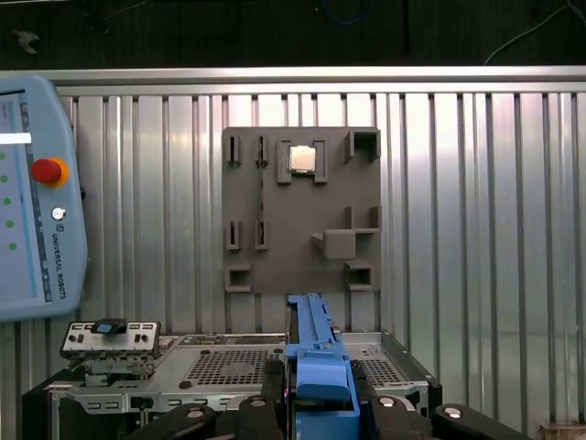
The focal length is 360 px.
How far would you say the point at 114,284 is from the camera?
475 mm

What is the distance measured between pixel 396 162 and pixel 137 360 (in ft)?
1.266

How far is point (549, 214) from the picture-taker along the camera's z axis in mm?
490

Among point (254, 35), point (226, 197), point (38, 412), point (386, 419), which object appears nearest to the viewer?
point (386, 419)

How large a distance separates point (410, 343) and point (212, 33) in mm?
1265

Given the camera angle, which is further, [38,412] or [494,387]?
[494,387]

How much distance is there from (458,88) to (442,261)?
0.774ft

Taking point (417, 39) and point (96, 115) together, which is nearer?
point (96, 115)

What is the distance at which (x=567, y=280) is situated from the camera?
1.605 feet

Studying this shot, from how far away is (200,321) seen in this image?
18.81 inches

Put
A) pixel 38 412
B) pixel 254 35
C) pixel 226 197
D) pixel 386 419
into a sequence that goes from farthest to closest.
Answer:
pixel 254 35 → pixel 226 197 → pixel 38 412 → pixel 386 419

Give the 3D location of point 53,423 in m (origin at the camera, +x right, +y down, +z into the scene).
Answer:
(-0.206, 0.171, 0.308)

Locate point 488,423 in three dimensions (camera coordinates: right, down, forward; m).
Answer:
(0.054, 0.055, 0.099)

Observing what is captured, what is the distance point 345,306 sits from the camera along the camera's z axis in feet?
1.578

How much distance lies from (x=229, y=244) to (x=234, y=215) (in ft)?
0.137

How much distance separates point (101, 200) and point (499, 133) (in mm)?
543

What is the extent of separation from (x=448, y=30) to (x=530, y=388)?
1284mm

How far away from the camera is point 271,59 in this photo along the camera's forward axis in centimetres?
130.8

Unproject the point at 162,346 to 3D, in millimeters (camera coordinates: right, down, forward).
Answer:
(-152, 143, 420)

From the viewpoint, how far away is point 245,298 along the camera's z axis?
0.478 metres

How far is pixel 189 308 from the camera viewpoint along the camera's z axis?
1.562 ft

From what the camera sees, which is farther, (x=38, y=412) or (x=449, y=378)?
(x=449, y=378)

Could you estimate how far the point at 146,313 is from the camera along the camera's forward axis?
1.559 ft
